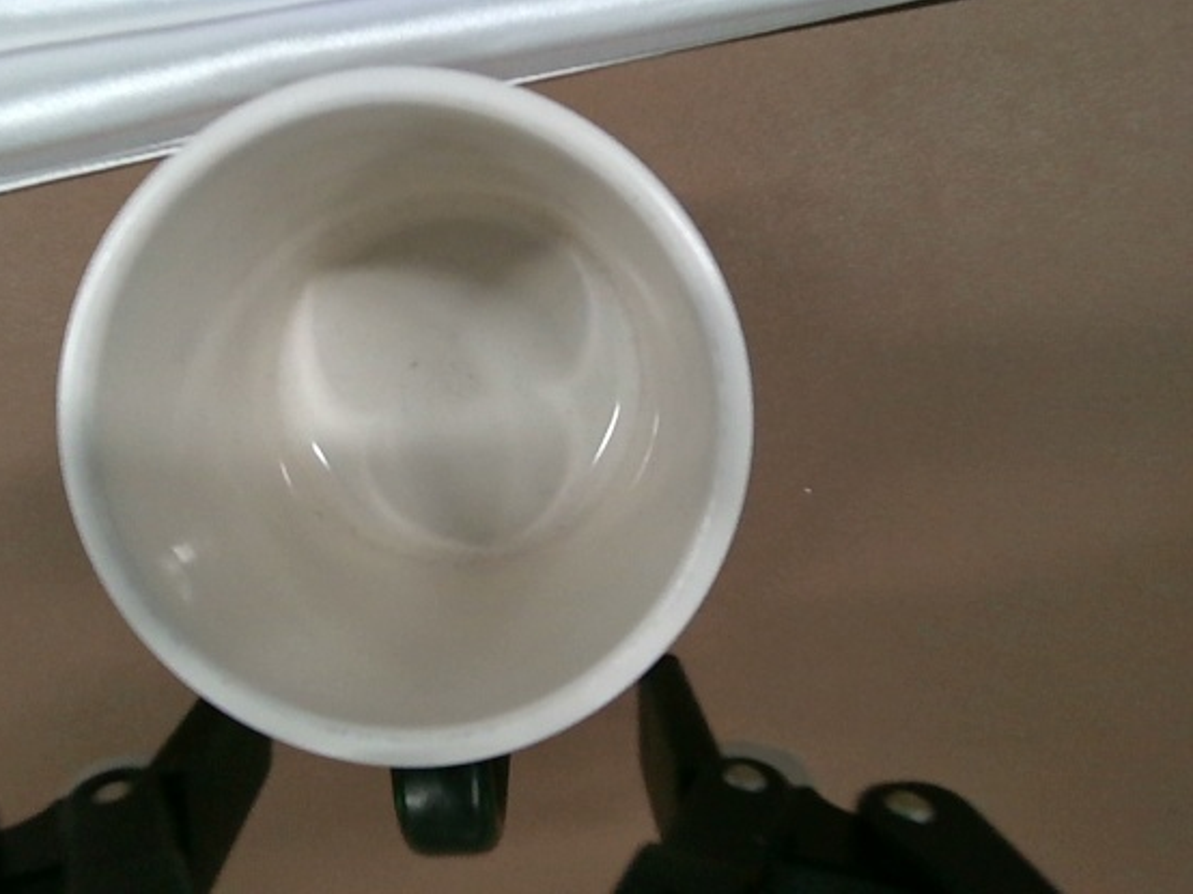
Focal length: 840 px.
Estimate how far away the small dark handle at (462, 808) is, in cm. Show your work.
True size ≈ 1.8 cm
Opposite edges: (397, 816), (506, 803)
Size in pixels = sqrt((506 - 397)^2 + (816 - 803)^2) = 110 px
Distance = focal length * true size / size in pixels = 840 * 1.8 / 110 = 13.7 cm
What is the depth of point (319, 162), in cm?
13.3
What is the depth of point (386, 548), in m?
0.188
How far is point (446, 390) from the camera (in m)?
0.192
